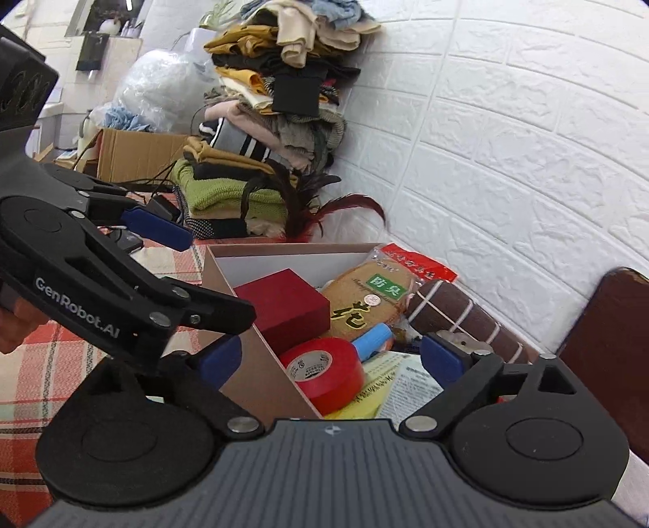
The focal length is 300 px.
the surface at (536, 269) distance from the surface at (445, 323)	14 centimeters
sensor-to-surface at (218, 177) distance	49 centimeters
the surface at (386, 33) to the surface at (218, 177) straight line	41 centimeters
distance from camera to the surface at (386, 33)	45 centimeters
